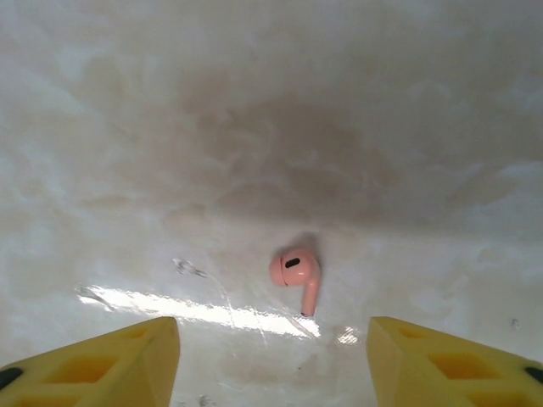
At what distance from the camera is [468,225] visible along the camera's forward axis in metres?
0.145

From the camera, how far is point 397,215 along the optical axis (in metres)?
0.146

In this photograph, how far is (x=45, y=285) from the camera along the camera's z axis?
0.533 ft

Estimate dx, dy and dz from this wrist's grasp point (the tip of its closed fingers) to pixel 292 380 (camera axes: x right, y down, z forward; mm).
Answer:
(9, 49, 68)

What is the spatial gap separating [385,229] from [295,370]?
8.1cm

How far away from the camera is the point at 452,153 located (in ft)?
0.461

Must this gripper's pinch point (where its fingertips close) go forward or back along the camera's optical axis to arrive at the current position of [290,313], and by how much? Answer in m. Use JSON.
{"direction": "forward", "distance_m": 0.063}

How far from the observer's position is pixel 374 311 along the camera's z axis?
0.154 metres

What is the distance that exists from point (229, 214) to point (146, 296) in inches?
2.27

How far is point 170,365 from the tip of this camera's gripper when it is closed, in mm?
29

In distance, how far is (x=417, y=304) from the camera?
152mm

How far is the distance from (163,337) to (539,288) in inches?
6.30

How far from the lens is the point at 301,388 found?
0.162m

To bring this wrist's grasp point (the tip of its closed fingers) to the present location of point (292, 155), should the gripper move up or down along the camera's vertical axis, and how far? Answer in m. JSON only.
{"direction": "up", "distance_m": 0.058}

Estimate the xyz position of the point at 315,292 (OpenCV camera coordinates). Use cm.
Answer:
(1.9, 3.8, 14.8)

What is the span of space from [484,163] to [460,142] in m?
0.014

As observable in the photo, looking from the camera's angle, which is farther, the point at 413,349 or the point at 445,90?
the point at 445,90

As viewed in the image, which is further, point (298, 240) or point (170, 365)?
point (298, 240)

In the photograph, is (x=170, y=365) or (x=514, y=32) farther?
(x=514, y=32)

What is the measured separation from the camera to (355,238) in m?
0.149

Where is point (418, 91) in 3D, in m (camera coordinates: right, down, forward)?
(0.061, -0.048, 0.138)

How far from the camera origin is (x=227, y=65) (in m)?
0.141

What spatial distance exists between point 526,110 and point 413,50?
0.174 feet

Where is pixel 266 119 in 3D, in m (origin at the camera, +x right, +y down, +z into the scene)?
(-0.002, -0.038, 0.143)

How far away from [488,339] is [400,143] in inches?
3.93
